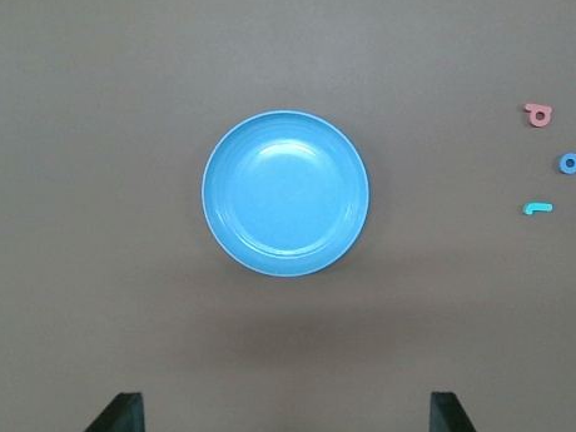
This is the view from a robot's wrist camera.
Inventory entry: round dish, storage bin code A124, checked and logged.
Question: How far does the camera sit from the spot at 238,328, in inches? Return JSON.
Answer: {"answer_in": 24.8}

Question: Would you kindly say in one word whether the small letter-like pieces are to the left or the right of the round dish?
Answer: Right

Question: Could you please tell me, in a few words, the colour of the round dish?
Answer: Bright blue

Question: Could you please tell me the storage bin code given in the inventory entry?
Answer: Bin code A124

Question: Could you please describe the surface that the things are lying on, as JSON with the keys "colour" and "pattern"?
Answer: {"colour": "grey", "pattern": "plain"}

